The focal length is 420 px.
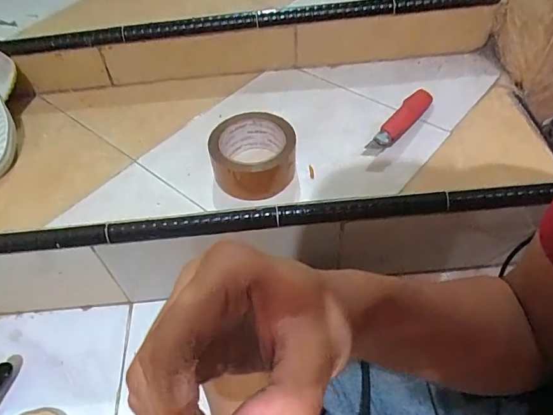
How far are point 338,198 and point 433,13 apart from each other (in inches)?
13.58

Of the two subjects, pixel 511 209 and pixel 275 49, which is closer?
pixel 511 209

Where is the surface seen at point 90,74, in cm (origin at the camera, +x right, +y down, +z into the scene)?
(-28.8, -20.5, 64.1)

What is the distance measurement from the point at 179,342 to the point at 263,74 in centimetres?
59.6

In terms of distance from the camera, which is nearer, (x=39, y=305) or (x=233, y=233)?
(x=233, y=233)

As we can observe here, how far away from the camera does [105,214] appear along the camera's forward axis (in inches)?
19.39

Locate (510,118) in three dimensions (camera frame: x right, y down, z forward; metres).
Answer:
(0.327, -0.124, 0.598)

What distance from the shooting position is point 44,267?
51.5 cm

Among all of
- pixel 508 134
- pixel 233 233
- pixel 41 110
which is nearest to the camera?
pixel 233 233

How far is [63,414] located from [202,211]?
30.7cm

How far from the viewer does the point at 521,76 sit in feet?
2.024

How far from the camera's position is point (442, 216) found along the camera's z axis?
1.672 ft

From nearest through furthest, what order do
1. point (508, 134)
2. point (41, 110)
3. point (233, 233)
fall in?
1. point (233, 233)
2. point (508, 134)
3. point (41, 110)

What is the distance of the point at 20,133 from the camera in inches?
22.56

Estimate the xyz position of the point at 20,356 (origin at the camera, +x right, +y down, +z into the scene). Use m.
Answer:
(-0.342, 0.200, 0.552)

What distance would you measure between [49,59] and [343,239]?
49.7 centimetres

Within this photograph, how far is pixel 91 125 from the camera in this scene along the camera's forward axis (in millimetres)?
603

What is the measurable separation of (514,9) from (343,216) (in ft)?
1.372

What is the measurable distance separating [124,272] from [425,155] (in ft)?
1.367

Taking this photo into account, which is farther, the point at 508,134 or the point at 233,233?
the point at 508,134

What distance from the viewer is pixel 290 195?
1.667 ft

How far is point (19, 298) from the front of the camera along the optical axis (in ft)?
1.858

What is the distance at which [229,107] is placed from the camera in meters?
0.630
